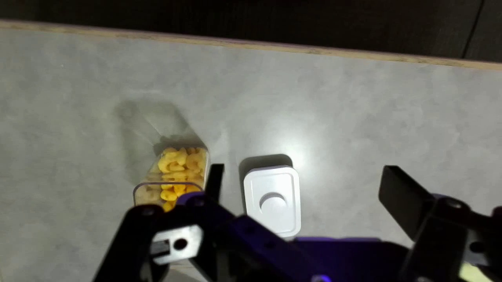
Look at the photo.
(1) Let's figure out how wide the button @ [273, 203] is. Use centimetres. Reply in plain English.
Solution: It's about 5.1 cm across.
